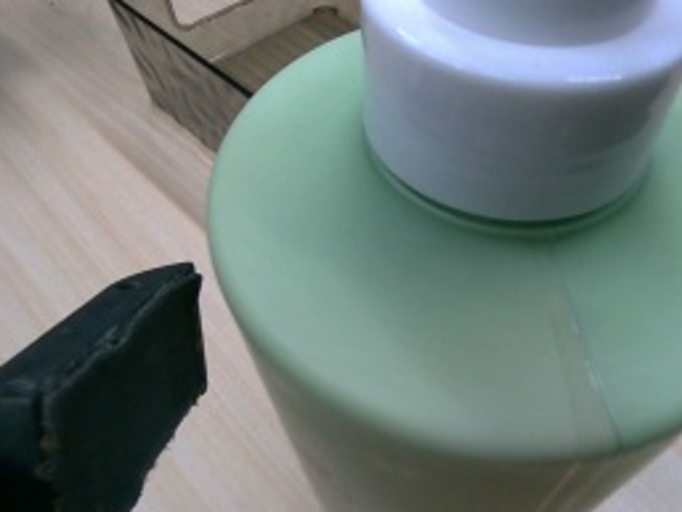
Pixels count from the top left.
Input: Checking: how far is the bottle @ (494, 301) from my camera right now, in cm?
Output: About 5.9 centimeters from the camera.
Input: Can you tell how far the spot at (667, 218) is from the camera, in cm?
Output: About 6.3 centimeters from the camera.
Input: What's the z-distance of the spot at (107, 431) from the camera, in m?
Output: Maybe 0.072 meters.
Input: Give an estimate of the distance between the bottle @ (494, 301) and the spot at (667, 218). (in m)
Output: I get 0.024 meters.
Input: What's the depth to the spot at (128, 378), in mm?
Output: Close to 75 millimeters.
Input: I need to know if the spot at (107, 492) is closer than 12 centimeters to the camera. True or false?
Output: True
